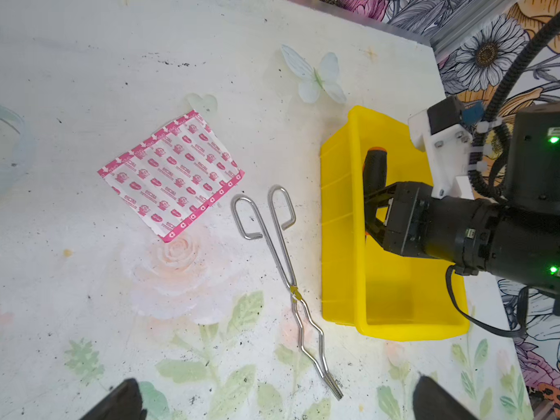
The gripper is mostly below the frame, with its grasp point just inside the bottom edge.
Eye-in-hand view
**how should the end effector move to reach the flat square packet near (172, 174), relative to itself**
left 105 millimeters, up 15 millimeters, forward 218 millimeters

